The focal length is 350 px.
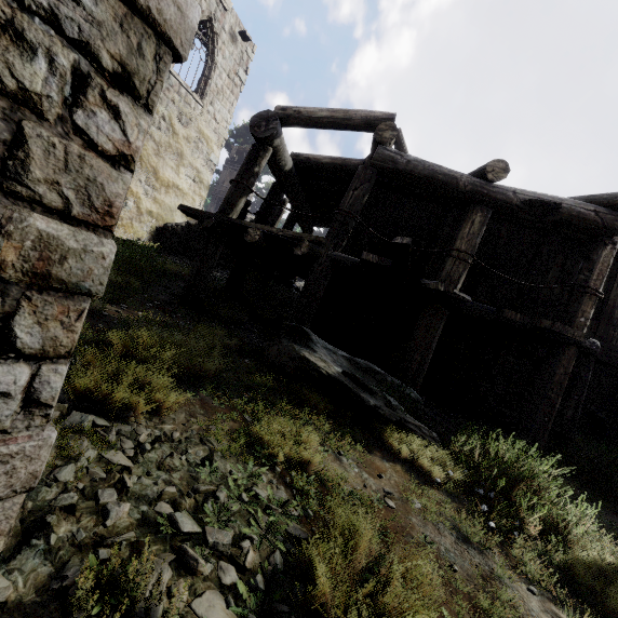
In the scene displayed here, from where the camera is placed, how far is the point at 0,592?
1.50 m

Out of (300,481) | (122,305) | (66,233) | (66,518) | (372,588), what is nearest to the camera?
(66,233)

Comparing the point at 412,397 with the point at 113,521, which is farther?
the point at 412,397

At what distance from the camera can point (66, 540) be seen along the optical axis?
183 centimetres

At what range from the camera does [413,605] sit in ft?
7.10

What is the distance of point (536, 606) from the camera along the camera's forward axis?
3.05 metres

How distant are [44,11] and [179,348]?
355 cm

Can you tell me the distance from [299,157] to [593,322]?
27.4ft

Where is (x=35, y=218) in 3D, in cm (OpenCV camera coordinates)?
(-112, -37, 136)

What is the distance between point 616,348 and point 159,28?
34.6 feet

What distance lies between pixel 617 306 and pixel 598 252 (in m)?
3.09

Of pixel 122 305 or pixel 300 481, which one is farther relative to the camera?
pixel 122 305

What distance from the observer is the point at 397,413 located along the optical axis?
16.9 feet

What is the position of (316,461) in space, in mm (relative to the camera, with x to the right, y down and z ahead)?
(59, 1450, 3365)

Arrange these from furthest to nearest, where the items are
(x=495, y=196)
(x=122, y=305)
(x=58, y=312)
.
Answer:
(x=495, y=196) > (x=122, y=305) > (x=58, y=312)

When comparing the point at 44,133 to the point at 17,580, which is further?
the point at 17,580

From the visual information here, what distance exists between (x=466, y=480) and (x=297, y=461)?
2640mm

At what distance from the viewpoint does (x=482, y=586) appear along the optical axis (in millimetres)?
2979

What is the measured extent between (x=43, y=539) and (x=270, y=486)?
5.22ft

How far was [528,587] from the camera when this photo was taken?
3.22m

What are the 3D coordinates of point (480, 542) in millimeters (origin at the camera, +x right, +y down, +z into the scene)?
(1683, 2302, 3572)

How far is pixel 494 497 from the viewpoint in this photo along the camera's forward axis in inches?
167

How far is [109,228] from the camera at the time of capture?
66.2 inches
